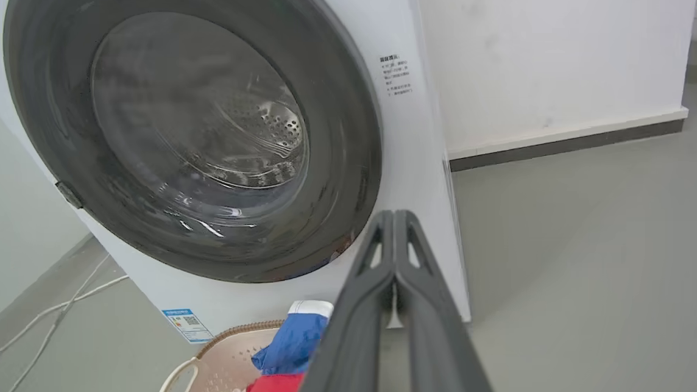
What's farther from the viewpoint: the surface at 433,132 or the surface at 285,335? The surface at 285,335
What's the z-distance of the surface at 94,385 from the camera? 87.2 centimetres
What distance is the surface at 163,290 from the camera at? 73.0 centimetres
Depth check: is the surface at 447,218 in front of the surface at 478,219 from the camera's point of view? Yes
